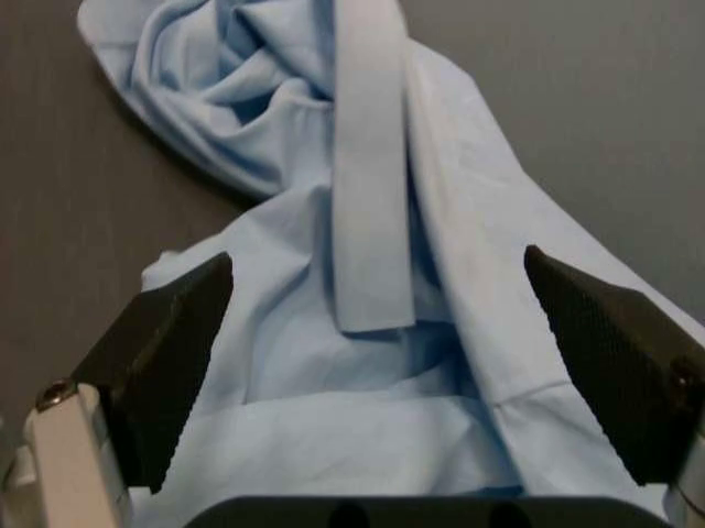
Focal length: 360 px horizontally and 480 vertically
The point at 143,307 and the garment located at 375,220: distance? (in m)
Close to 0.139 m.
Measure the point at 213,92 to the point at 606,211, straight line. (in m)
0.506 m
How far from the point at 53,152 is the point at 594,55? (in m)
I'd say 0.560 m.
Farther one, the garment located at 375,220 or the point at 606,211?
Probably the point at 606,211.
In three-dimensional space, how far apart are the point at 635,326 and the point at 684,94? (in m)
Best guess: 0.489 m.
